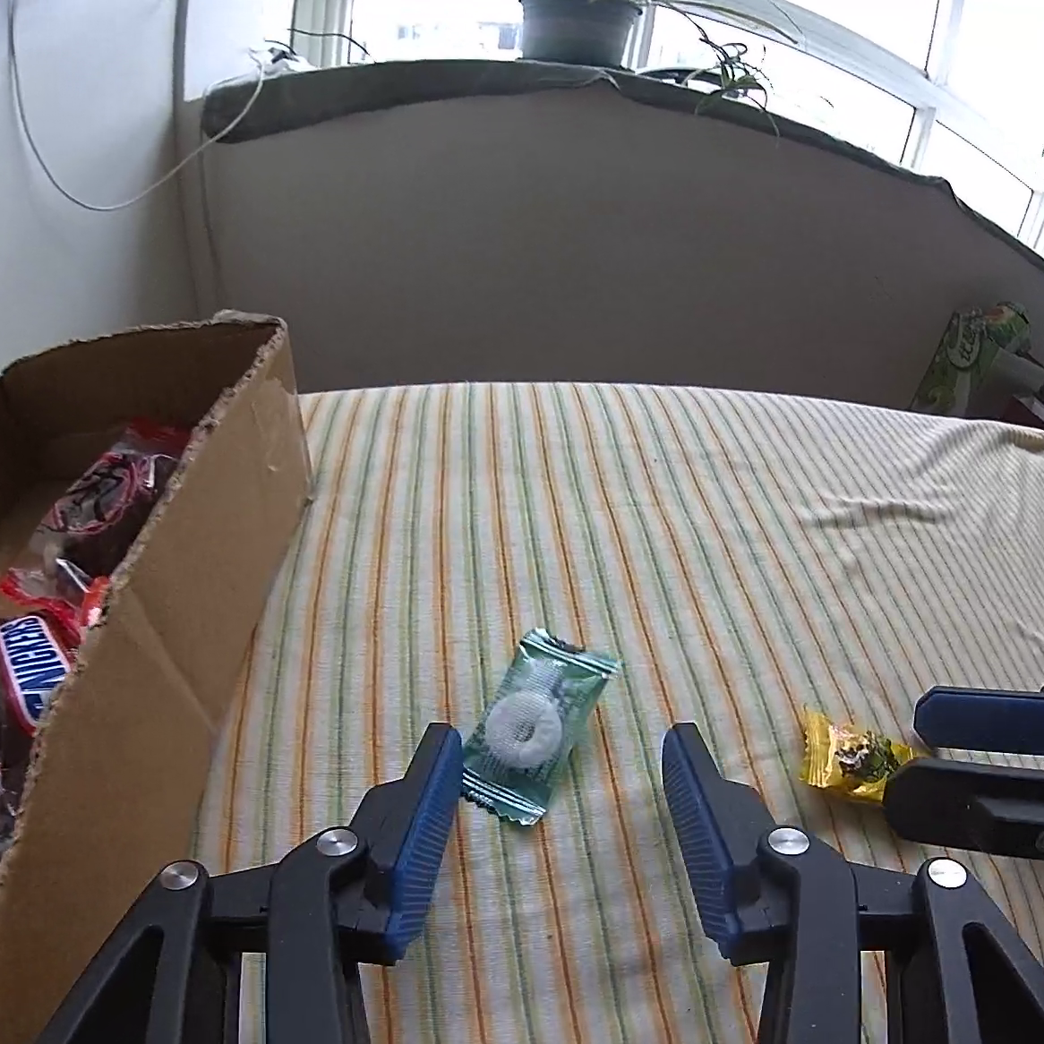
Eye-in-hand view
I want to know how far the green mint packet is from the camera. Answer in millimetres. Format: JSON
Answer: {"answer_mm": 112}
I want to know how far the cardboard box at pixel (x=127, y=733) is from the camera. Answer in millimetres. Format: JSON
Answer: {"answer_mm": 67}
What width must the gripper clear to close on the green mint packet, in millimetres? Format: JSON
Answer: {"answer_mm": 20}
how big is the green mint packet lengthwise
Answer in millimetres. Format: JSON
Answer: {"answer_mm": 41}
